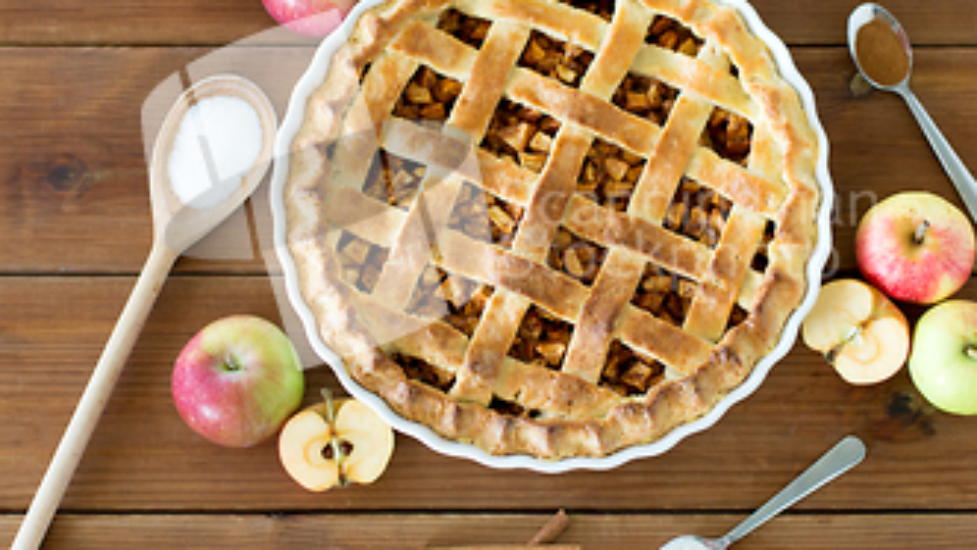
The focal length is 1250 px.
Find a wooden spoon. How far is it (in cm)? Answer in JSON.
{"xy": [130, 322], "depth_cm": 64.7}
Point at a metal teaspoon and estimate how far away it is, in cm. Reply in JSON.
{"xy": [713, 548], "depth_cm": 65.0}
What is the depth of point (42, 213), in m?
0.674
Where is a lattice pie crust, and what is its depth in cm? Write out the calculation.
Pixel: (551, 204)
Opposite edges: (286, 210), (816, 192)
Size in pixels = sqrt((816 - 286)^2 + (210 - 192)^2) = 530 px
True size ≈ 25.5 cm
Distance = focal length * true size / size in pixels = 1250 * 25.5 / 530 = 60.1 cm
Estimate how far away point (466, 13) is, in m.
0.620
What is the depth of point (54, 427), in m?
0.665
